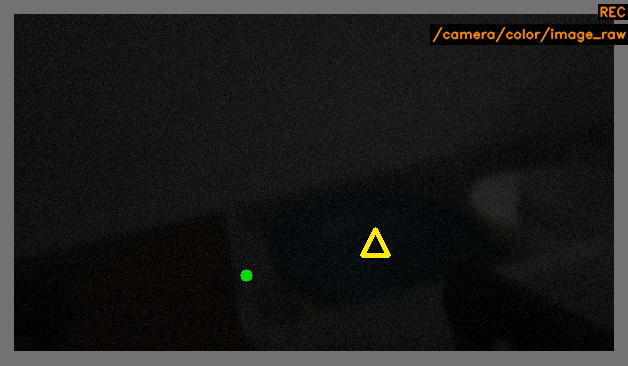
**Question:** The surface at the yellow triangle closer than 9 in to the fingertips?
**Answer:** No

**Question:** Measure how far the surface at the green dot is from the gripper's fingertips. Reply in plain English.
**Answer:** Close to 6.7 in.

